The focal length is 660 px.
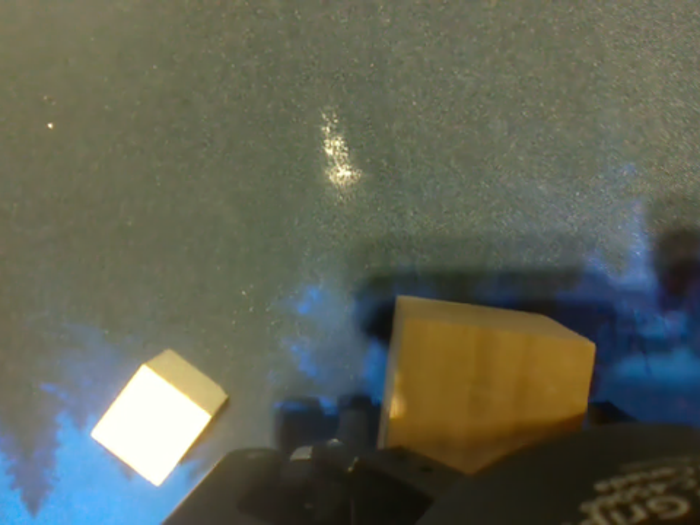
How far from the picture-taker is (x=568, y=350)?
0.556 ft

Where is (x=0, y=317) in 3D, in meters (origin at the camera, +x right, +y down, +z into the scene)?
(-0.133, 0.021, 0.254)

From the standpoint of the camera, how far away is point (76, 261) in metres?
0.253

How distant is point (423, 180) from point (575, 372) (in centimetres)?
10.4

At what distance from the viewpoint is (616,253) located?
25.0cm

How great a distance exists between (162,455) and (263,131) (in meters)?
0.121

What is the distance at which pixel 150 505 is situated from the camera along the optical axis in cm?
25.7

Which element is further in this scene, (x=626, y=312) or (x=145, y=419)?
(x=626, y=312)

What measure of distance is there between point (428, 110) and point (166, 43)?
0.101 meters

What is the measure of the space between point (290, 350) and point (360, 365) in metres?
0.028

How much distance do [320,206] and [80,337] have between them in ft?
0.341

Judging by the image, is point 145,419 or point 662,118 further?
point 662,118

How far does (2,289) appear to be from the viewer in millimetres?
254

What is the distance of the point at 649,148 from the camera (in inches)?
9.76

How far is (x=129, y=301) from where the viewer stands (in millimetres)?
254

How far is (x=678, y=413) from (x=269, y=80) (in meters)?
0.202

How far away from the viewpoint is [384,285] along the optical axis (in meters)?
0.252

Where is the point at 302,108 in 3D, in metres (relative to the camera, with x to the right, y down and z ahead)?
(-0.018, -0.058, 0.249)

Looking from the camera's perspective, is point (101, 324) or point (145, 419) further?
point (101, 324)

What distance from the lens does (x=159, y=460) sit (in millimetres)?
224

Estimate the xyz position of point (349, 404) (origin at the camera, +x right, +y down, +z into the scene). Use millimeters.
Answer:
(0, 55, 255)
